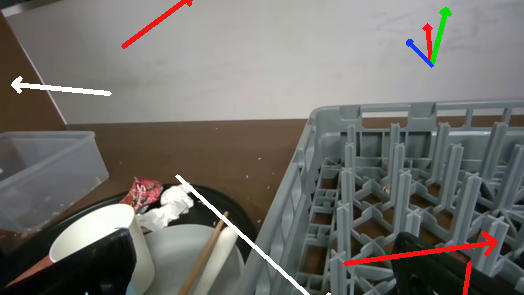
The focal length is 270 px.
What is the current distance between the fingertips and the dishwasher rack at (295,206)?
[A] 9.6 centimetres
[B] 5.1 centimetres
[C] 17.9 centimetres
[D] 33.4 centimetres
C
